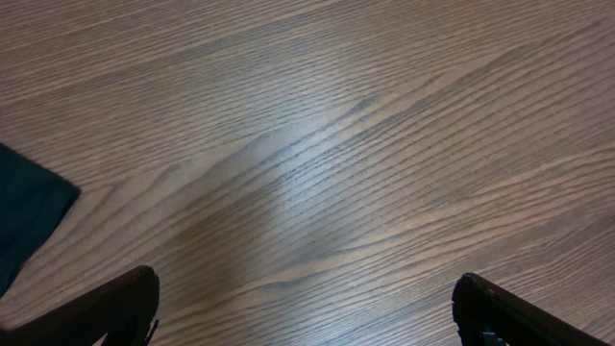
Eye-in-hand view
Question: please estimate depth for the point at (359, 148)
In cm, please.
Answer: Depth: 28.8 centimetres.

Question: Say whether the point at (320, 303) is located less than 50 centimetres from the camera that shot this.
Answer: yes

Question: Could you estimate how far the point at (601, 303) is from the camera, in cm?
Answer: It's roughly 31.2 centimetres from the lens.

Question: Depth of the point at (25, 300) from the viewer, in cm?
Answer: Around 24.9 centimetres.

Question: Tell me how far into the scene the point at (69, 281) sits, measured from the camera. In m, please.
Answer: I'd say 0.254 metres.

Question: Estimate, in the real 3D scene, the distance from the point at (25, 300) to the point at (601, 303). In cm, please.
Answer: I get 52.7 centimetres.

